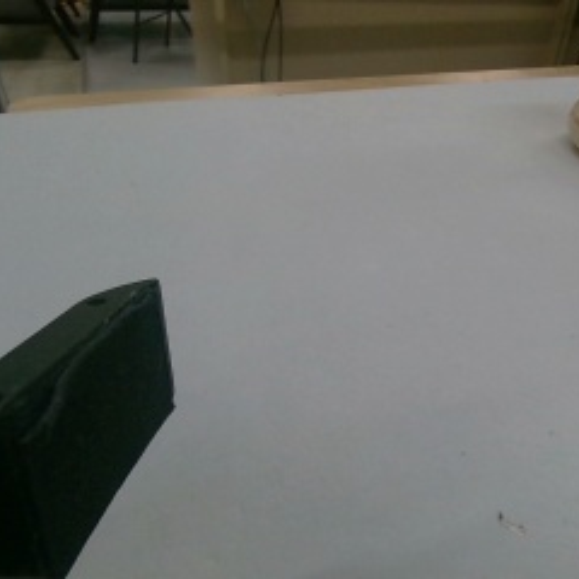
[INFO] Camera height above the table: 5.2 inches.
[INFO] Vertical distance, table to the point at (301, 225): 0.0 inches.
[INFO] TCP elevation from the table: 2.3 inches.
